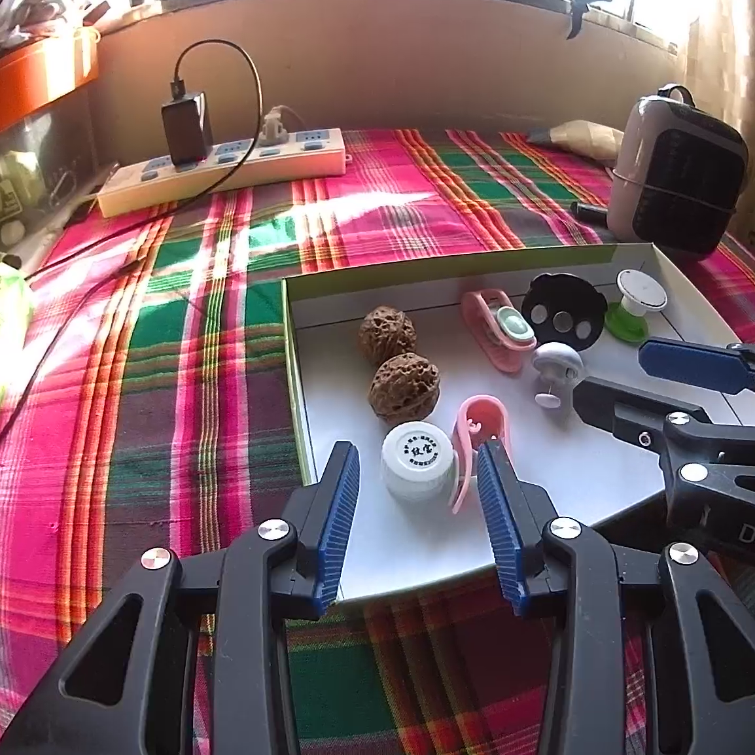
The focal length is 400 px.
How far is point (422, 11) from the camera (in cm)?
38.6
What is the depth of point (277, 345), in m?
0.20
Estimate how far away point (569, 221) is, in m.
0.32
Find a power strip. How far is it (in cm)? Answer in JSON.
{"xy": [312, 154], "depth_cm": 32.3}
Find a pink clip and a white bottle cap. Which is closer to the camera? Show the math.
Pink clip: at (487, 310), depth ≈ 19.7 cm
White bottle cap: at (417, 458), depth ≈ 14.3 cm
Depths: 14.3 < 19.7
Closer: white bottle cap
